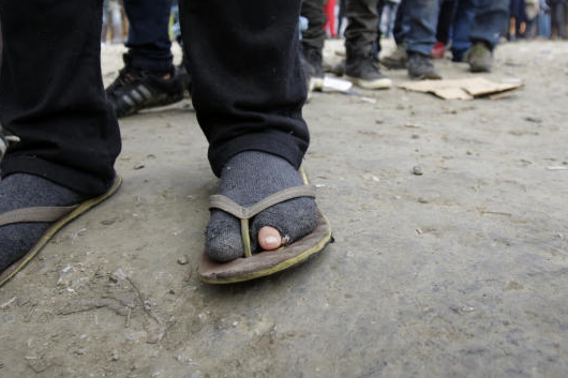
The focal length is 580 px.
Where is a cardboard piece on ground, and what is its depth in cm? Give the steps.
Pixel: (461, 88)
Edge pixels: (402, 87), (522, 85)
Size in the image = √((522 − 402)² + (87 − 85)²) = 120 px
Real size ≈ 32.5 cm
Depth = focal length × real size / size in the image = 580 × 32.5 / 120 = 157.1 cm
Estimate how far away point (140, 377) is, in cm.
46.5
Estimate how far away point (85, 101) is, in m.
0.66
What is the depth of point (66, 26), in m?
0.65
